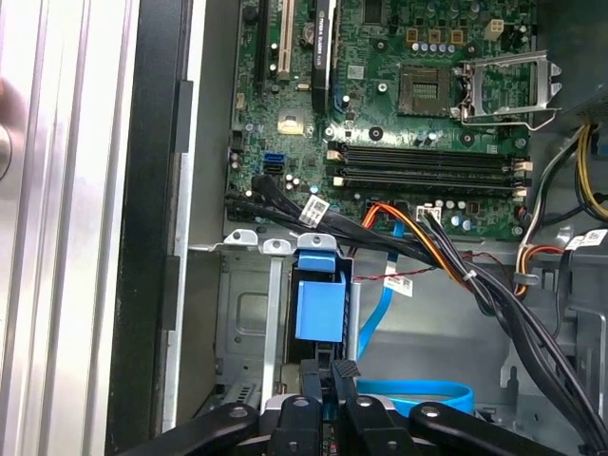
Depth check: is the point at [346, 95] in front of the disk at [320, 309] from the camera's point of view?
no
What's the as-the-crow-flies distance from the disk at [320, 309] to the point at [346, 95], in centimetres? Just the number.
21.0
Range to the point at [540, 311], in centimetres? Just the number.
25.9
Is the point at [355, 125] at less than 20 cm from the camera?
no
